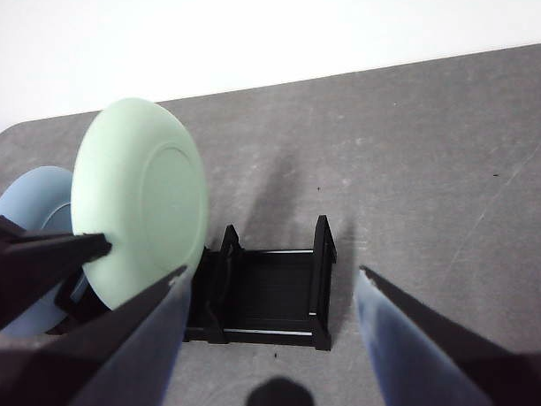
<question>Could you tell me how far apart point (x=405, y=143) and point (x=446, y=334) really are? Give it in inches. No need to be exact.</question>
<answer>21 in</answer>
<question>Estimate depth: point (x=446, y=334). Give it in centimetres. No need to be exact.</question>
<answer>9 cm</answer>
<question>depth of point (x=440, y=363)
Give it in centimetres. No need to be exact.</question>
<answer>8 cm</answer>
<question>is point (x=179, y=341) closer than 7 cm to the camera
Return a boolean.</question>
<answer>false</answer>
